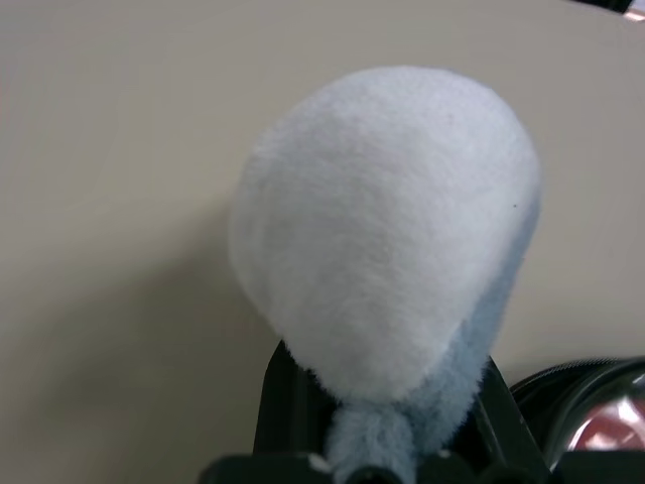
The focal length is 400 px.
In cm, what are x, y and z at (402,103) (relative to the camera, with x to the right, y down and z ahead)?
(1.4, -2.4, 6.7)

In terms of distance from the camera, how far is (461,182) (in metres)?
0.062

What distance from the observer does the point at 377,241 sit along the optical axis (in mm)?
60

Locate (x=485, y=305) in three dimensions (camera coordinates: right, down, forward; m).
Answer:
(0.027, 0.010, 0.064)

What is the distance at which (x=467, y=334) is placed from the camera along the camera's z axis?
0.062m

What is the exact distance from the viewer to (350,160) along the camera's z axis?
65 mm

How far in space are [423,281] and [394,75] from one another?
3.9 centimetres

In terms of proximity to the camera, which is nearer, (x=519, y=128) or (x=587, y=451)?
(x=587, y=451)

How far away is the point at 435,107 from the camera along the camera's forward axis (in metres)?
0.066

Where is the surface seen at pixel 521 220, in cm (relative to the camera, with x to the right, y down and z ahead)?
(3.5, -0.5, 6.8)

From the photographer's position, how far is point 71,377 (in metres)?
0.116

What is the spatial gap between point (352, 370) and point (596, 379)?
95 millimetres

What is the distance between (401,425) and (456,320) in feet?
0.058

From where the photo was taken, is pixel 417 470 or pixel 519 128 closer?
pixel 417 470

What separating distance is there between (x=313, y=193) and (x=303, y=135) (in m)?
0.012

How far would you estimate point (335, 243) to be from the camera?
0.063 m

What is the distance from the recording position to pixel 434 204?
60 millimetres

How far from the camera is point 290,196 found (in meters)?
0.070

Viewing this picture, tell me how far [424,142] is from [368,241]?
0.019 m

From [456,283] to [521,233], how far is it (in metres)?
0.019
